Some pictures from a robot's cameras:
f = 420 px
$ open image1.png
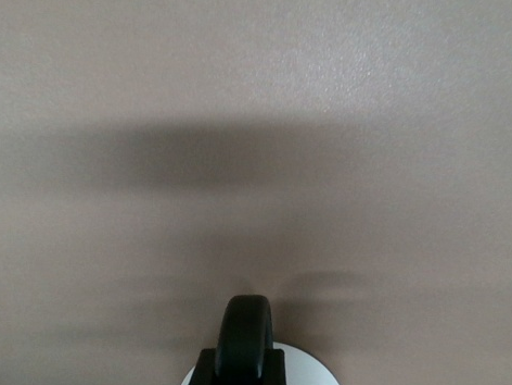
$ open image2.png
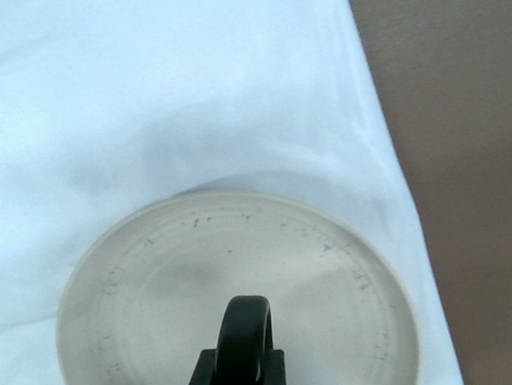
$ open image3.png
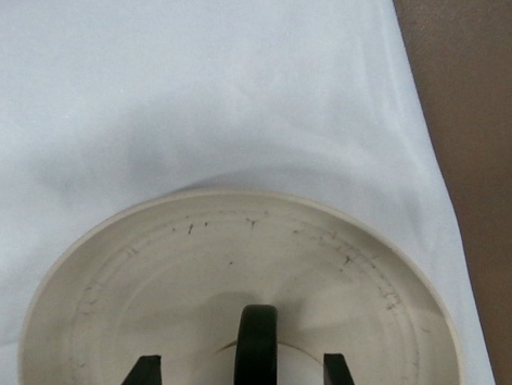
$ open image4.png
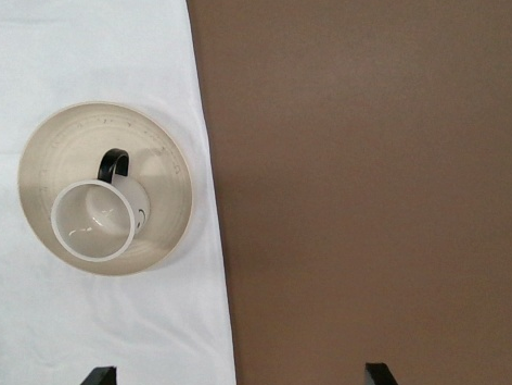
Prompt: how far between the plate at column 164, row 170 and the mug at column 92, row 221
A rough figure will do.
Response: 122 mm

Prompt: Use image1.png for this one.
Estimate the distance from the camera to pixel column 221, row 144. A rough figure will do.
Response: 191 mm

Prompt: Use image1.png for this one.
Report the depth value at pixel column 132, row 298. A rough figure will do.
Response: 209 mm

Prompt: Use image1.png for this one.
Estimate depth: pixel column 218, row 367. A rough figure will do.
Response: 137 mm

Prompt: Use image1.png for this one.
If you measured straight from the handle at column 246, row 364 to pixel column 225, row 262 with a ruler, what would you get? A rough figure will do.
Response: 69 mm

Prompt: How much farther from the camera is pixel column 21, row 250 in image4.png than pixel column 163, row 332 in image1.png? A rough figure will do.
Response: 375 mm

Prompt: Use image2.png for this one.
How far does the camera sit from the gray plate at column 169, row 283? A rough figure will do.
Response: 269 mm

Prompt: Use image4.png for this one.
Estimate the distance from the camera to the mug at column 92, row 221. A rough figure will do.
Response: 569 mm

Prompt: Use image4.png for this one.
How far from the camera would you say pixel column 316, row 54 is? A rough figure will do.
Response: 532 mm

